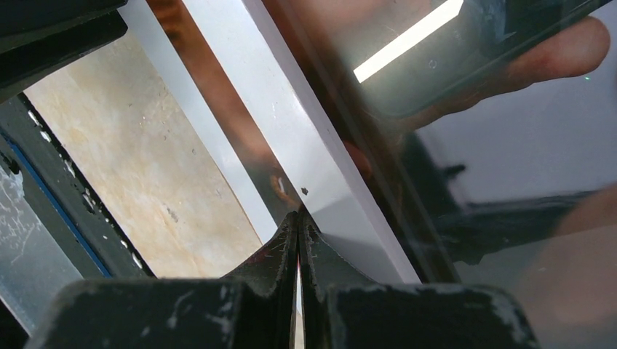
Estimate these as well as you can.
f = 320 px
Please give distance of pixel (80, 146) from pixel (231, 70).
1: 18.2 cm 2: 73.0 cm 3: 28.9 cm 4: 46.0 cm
1

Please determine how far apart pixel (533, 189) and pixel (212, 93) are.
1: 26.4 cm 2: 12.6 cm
2

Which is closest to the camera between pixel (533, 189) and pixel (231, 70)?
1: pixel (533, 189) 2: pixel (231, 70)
1

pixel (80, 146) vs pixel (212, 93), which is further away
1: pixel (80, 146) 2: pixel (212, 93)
1

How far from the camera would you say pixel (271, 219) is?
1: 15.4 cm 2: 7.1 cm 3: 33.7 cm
1

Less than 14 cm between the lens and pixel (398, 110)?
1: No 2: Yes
2

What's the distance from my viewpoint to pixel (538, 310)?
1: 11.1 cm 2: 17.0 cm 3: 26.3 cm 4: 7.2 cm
1

